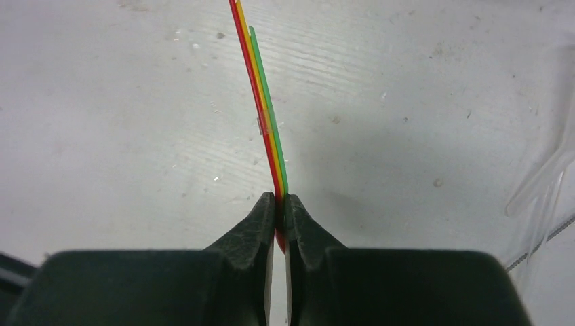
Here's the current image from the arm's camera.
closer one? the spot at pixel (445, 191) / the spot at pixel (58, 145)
the spot at pixel (445, 191)
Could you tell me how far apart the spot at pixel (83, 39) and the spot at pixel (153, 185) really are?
approximately 4.5 inches
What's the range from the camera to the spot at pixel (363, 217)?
approximately 8.0 inches
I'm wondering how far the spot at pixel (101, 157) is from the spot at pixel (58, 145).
approximately 1.4 inches
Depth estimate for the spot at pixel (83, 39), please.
approximately 8.1 inches
